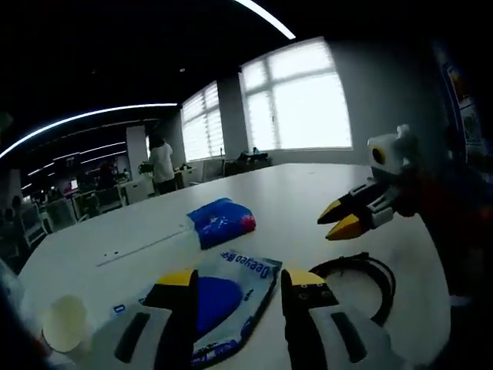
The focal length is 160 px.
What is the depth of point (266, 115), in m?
2.405
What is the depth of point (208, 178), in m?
2.472
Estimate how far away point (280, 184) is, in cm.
80.3
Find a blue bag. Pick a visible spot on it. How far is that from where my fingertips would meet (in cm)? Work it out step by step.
Where the fingertips would meet: pixel (241, 258), depth ≈ 12.4 cm
Blue bag: pixel (223, 220), depth ≈ 33.8 cm
Forward = object depth − fingertip depth = 33.8 − 12.4 = 21.4 cm
Right of the fingertips ≈ -4.1 cm
Down from the fingertips ≈ 0.2 cm
Total distance = √(forward² + right² + down²) = √(21.4² + (-4.1)² + 0.2²) = 21.8 cm
